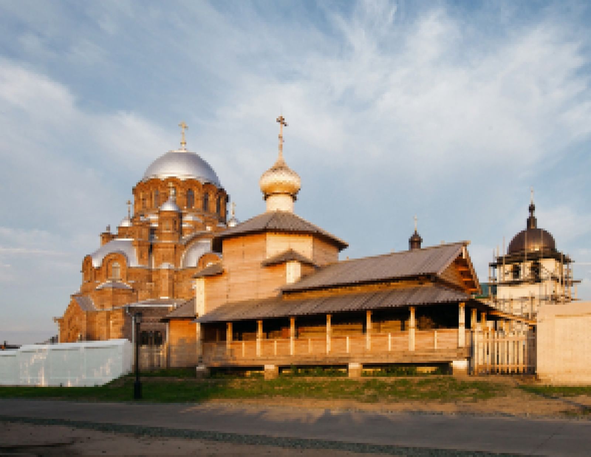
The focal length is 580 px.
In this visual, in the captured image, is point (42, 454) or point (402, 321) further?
point (402, 321)

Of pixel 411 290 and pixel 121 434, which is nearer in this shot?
pixel 121 434

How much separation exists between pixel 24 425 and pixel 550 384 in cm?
1276

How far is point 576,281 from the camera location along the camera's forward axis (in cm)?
4316

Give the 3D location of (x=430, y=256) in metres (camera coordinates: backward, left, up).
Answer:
(-21.81, -5.06, -1.07)

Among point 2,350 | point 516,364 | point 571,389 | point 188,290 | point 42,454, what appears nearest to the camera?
point 42,454

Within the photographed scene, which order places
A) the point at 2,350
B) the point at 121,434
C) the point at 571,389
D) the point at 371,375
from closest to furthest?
the point at 121,434 → the point at 571,389 → the point at 371,375 → the point at 2,350

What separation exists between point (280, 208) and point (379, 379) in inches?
544

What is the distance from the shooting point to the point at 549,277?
4072 cm

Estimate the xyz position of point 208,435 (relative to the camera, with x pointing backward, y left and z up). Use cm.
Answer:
(-1039, 156, -368)

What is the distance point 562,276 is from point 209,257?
28859mm

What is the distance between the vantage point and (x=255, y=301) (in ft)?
83.6

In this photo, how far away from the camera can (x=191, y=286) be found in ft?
171

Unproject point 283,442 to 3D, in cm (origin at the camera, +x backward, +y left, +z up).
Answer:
(-937, 20, -345)

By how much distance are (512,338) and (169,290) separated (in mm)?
39781

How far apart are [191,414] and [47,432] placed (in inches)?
128

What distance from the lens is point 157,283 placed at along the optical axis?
53719mm

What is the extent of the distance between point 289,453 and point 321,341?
44.4 feet

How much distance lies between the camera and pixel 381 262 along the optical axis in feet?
76.8

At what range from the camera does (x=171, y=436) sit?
1077 cm

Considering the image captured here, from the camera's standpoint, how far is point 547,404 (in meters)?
12.0

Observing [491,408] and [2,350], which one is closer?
[491,408]

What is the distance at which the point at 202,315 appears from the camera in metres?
27.0
